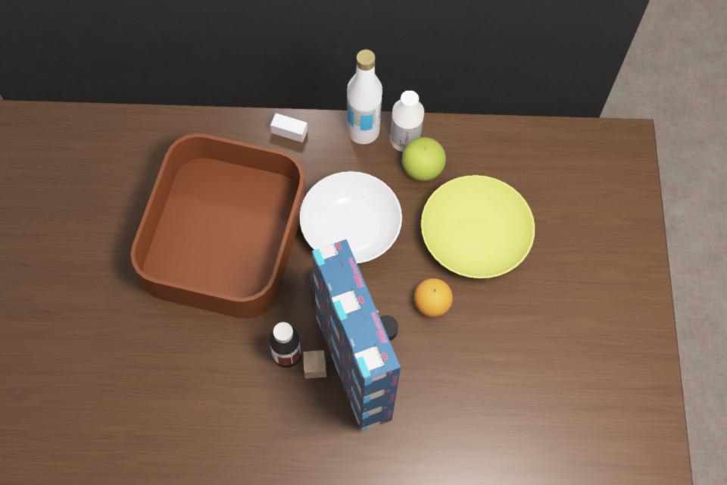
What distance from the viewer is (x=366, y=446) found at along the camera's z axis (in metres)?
1.66

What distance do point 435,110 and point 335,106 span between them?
23.1 centimetres

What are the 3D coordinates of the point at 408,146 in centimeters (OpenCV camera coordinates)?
(7.9, -16.9, 182.5)

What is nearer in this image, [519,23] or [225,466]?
[225,466]

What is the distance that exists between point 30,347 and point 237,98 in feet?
2.83

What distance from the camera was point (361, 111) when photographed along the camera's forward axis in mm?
1791

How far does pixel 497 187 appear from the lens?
1817 mm

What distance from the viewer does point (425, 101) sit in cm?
236.2

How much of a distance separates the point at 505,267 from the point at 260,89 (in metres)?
0.83

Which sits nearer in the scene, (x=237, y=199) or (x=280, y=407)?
(x=280, y=407)

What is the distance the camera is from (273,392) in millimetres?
1696

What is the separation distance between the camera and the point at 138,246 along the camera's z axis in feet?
5.68

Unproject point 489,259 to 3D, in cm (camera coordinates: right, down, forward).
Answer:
(21.9, 3.0, 179.7)

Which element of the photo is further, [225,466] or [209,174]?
[209,174]

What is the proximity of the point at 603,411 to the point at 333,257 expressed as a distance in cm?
54.5

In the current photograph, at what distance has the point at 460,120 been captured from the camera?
1919 millimetres

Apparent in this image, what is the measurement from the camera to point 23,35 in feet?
7.12

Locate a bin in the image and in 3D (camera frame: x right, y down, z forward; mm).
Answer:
[219, 226], at (-252, -29, 1816)
